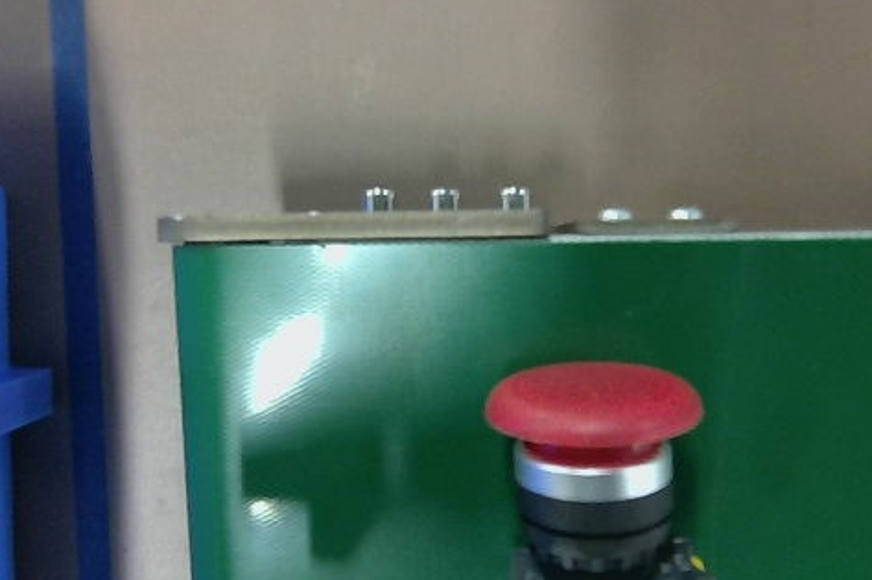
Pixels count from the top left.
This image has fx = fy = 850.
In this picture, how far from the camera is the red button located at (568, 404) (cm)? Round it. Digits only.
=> 17
